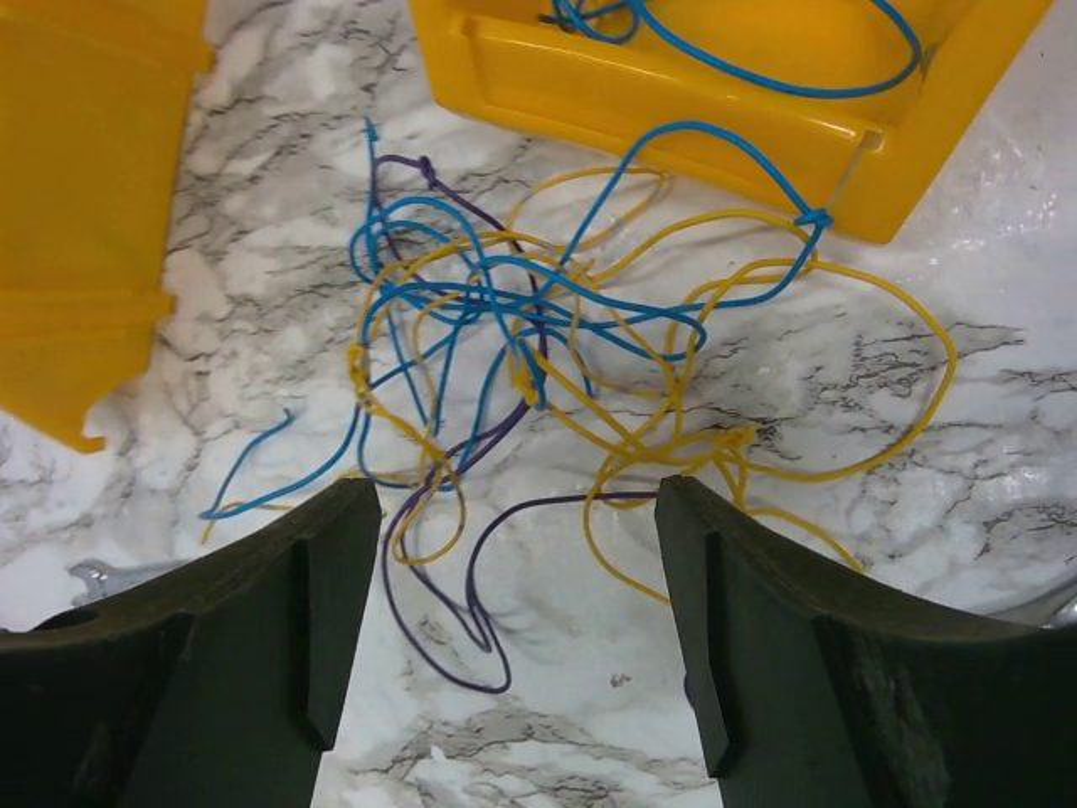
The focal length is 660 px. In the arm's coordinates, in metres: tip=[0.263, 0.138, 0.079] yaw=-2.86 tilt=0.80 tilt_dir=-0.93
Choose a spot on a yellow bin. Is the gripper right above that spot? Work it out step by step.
Yellow bin: pixel (95, 71)
Spot straight below the gripper: (592, 443)
Offset right in the picture ≈ -0.138 m
Offset up in the picture ≈ 0.114 m
Picture right, in the arm's axes = (cos(yaw), sin(yaw)) = (cos(-2.86), sin(-2.86)) = (-0.961, -0.278)
Picture up, in the arm's axes = (-sin(yaw), cos(yaw)) = (0.278, -0.961)
Move = offset right * picture right + offset up * picture up = -0.138 * (-0.961, -0.278) + 0.114 * (0.278, -0.961) = (0.164, -0.071) m
New position = tip + move = (0.263, 0.138) + (0.164, -0.071) = (0.427, 0.067) m
Distance to move = sqrt(0.164^2 + (-0.071)^2) = 0.179 m
Lined up (within 0.02 m)? 0.179 >= 0.02, so no
